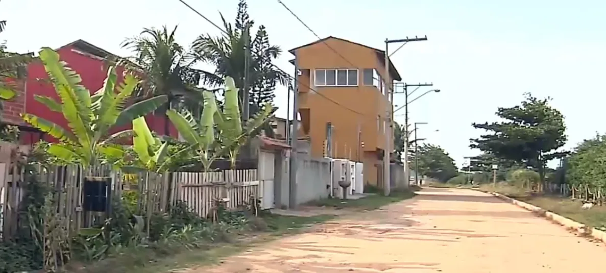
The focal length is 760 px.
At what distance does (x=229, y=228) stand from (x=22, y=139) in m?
6.89

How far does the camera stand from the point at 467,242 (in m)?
16.6

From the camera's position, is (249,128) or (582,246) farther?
(249,128)

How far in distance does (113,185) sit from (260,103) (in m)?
24.3

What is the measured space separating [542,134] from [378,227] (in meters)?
28.0

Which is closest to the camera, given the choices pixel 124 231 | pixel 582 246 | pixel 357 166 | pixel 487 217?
pixel 124 231

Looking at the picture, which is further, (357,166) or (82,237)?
(357,166)

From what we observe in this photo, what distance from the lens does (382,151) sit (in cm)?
5325

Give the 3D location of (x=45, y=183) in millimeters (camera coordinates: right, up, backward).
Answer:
(-3806, -693, -11195)

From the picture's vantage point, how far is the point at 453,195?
5009cm

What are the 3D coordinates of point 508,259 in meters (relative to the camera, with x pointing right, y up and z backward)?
(3.62, -2.18, -13.38)

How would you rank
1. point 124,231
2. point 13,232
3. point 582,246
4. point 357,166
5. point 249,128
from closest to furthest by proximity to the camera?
1. point 13,232
2. point 124,231
3. point 582,246
4. point 249,128
5. point 357,166

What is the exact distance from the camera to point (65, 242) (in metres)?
10.6

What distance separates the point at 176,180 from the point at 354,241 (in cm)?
401

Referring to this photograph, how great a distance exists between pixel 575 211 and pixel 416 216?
21.0ft

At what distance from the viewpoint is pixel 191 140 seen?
19203mm

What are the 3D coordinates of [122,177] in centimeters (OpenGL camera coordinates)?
(-329, -75, -1384)

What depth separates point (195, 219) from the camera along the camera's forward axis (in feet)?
54.4

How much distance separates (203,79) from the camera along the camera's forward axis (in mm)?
31391

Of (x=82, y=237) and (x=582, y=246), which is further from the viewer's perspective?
(x=582, y=246)

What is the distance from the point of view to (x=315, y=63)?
50875 millimetres

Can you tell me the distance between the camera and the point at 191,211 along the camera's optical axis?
55.0 feet

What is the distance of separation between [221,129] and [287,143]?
9762 mm
